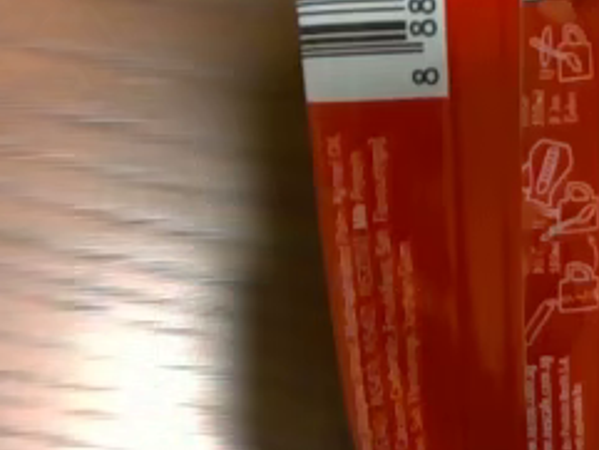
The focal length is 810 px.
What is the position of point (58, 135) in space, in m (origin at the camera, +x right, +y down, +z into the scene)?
(-0.024, -0.009, 0.091)

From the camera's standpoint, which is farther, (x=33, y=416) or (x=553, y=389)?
(x=33, y=416)

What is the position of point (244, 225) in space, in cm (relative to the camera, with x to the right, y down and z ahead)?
(-0.5, 0.0, 9.0)

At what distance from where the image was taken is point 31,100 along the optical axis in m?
0.090

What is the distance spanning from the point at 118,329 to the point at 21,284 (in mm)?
11

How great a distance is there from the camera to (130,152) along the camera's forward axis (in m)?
0.090

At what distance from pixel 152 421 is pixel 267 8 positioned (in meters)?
0.048

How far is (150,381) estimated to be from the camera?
0.096 m

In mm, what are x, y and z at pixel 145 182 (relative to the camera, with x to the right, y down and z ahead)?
(-16, -4, 90)

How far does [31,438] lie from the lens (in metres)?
0.100

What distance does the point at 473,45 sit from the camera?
0.071 metres

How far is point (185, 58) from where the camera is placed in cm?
8.6

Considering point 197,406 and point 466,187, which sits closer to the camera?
point 466,187

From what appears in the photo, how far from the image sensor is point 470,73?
0.236 feet

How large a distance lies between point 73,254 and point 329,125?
34mm

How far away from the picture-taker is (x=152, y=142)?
8.9cm

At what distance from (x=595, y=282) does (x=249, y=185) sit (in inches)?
1.48

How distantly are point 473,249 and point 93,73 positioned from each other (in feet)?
0.141

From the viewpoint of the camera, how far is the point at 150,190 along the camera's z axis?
9.0 cm

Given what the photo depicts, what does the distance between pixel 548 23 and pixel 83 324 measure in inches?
2.34
